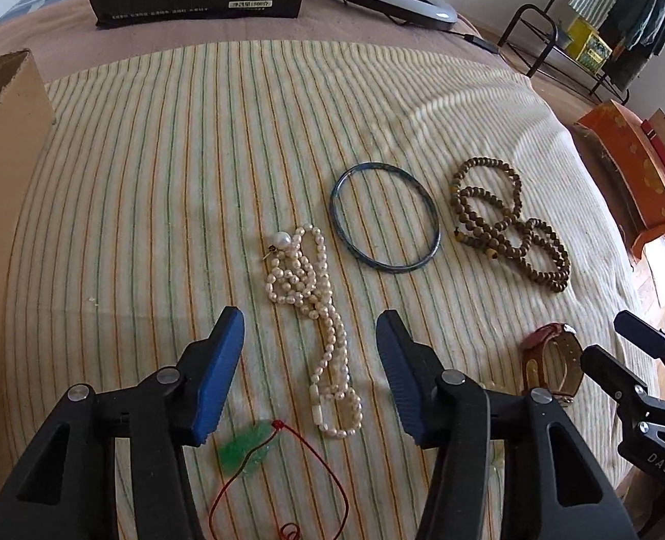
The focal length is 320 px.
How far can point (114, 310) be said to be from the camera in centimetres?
11.9

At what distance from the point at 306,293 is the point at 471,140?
19.5 centimetres

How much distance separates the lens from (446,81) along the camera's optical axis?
0.264 metres

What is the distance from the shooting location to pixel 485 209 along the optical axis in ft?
0.674

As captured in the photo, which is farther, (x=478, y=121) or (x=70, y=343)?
(x=478, y=121)

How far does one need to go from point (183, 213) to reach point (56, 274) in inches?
3.08

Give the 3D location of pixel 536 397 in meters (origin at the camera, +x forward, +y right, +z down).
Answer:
(0.069, 0.057, 0.037)

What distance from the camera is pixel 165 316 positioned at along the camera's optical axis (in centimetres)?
12.6

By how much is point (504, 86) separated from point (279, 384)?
0.407 meters

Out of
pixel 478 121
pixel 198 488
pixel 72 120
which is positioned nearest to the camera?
pixel 198 488

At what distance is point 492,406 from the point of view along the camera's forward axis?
0.241ft

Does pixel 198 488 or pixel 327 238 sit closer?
pixel 198 488

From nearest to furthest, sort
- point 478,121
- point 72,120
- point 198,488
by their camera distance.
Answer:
point 198,488
point 72,120
point 478,121

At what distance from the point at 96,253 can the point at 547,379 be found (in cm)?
28.0

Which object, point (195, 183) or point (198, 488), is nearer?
point (198, 488)

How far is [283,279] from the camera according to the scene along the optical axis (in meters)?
0.148

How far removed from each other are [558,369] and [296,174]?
225 millimetres

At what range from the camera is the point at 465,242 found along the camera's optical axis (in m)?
0.188

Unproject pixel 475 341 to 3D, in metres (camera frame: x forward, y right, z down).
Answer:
(0.166, 0.082, 0.042)

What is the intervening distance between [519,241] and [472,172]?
0.064 meters

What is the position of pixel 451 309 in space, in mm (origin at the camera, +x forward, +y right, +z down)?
(168, 67, 23)

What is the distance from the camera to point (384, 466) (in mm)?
128

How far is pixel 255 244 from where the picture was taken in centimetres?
15.1
